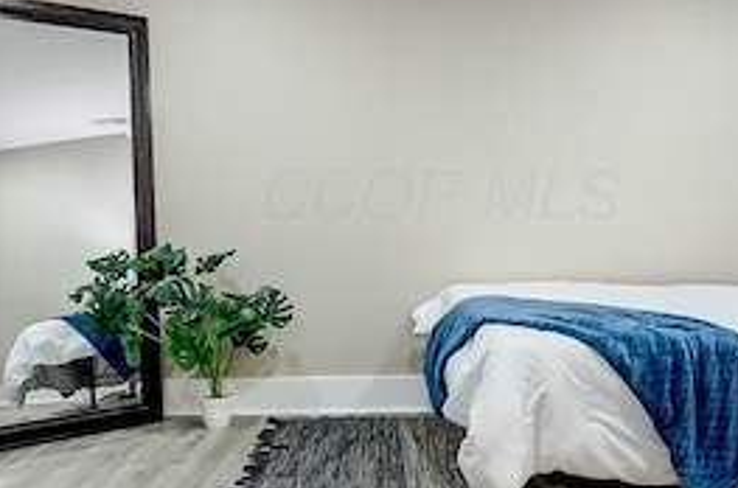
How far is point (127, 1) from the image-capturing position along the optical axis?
14.9ft

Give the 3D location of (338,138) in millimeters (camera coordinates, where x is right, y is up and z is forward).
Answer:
(-143, 537, 4601)

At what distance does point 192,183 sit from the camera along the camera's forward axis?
4.60 m

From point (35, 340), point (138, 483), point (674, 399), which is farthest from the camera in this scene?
point (35, 340)

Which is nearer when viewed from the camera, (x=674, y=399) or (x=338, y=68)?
(x=674, y=399)

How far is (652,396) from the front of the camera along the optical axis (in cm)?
283

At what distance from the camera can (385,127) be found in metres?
4.60

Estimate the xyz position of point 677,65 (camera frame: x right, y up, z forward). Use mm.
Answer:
(1621, 934, 4607)

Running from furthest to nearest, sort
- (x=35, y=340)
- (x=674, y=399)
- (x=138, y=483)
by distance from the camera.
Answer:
(x=35, y=340)
(x=138, y=483)
(x=674, y=399)

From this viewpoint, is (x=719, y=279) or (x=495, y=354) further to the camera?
(x=719, y=279)

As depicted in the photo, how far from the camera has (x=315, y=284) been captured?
4613mm

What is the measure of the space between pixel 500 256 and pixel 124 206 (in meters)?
1.86

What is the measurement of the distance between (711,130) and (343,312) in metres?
2.13

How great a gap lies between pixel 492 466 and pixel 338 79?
2.41 metres

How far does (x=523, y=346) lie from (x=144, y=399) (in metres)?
2.22

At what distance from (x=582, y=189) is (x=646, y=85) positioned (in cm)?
64

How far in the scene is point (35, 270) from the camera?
4.18 meters

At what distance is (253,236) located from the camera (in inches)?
182

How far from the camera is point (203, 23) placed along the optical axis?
456 centimetres

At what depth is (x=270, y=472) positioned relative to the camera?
11.8ft

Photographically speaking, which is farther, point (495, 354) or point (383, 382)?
point (383, 382)

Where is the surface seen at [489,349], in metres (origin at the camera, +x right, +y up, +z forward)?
(0.40, -0.34, 2.99)

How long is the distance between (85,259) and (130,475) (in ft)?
3.81
